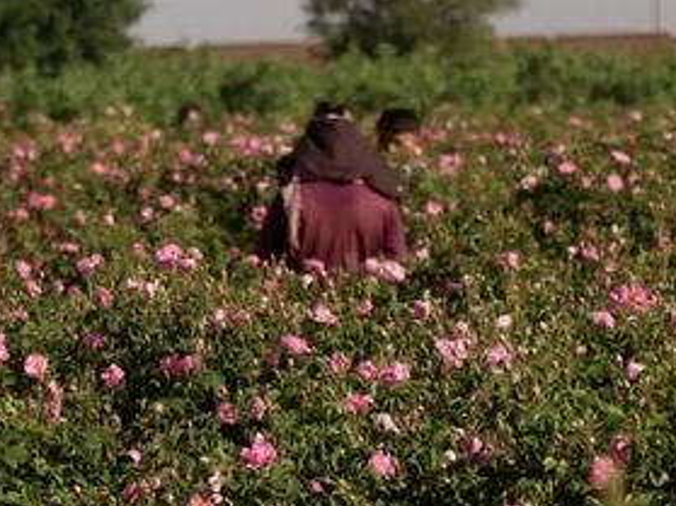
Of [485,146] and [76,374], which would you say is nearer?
[76,374]

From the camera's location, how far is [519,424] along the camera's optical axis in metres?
9.55

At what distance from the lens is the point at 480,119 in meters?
30.2

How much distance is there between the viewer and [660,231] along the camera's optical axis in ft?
61.5

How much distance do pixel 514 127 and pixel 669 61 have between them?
28.8 meters

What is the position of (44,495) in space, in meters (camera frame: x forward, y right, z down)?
(9.89, -0.83, 0.68)

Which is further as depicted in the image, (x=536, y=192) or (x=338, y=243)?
(x=536, y=192)

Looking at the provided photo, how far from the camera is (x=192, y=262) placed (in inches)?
587

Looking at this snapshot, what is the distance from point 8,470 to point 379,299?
13.0 feet

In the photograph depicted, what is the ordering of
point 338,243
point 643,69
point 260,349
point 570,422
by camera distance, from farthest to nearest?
point 643,69 > point 338,243 > point 260,349 > point 570,422

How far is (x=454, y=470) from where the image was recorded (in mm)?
9257

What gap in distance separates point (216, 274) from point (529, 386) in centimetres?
737

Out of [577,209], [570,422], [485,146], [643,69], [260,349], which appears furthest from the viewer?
[643,69]

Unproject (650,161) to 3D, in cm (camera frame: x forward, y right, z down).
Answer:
(2178, 194, -57)

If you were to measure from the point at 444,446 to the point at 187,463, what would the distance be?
727mm

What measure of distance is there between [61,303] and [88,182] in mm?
9800

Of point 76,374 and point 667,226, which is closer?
point 76,374

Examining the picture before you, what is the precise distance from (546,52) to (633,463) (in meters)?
46.4

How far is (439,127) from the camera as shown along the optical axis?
94.8 feet

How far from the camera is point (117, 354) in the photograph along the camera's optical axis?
12086 mm

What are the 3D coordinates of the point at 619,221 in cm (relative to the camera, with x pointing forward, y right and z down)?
(1992, 159, -18)

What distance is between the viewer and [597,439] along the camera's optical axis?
9092 mm

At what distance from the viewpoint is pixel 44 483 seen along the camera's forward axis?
1010 cm
